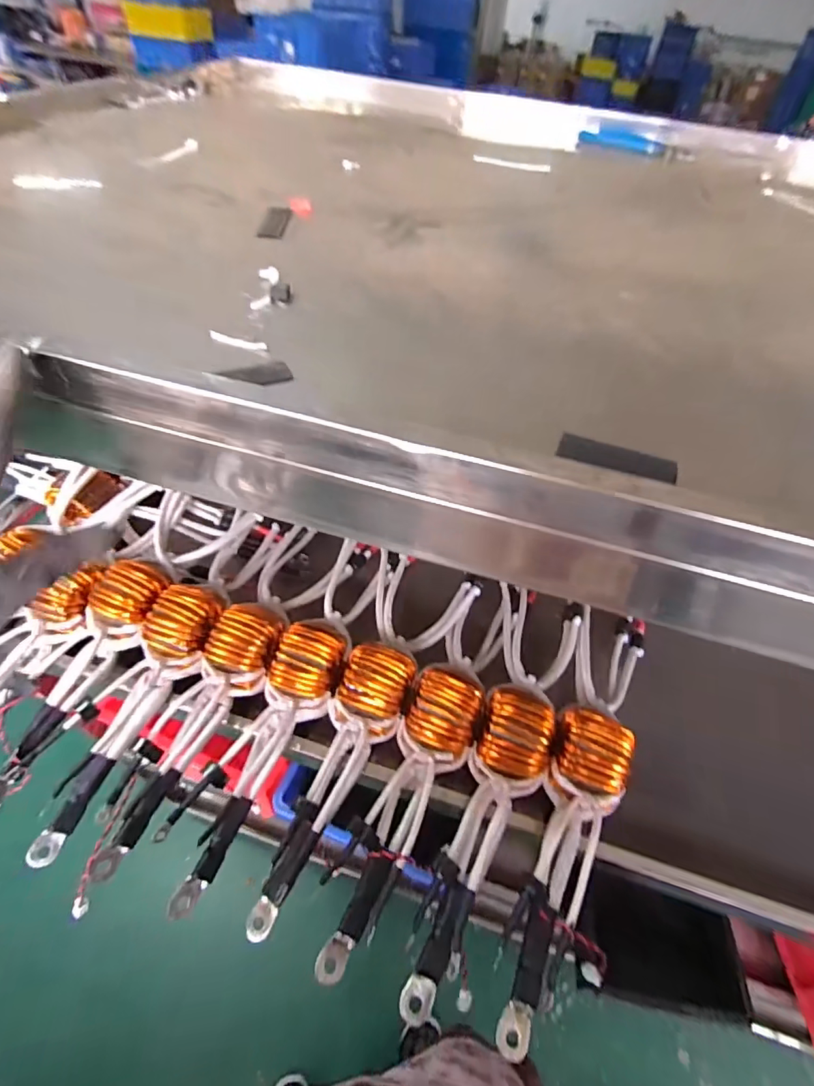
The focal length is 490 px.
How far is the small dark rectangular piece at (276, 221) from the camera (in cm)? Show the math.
Endpoints: (283, 206), (267, 239)
True size ≈ 2.7 cm
Size in pixels = √((283 - 267)² + (239 - 206)²) = 37 px
Depth = focal length × true size / size in pixels = 490 × 2.7 / 37 = 35.8 cm
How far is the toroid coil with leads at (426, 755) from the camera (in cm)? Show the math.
Endpoints: (504, 587), (316, 981)
True size ≈ 42.1 cm
Size in pixels = √((504 - 316)² + (981 - 587)²) = 437 px
Depth = focal length × true size / size in pixels = 490 × 42.1 / 437 = 47.2 cm
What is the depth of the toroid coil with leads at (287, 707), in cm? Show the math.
Endpoints: (373, 575), (181, 916)
True size ≈ 39.3 cm
Size in pixels = √((373 - 181)² + (916 - 575)²) = 391 px
Depth = focal length × true size / size in pixels = 490 × 39.3 / 391 = 49.3 cm
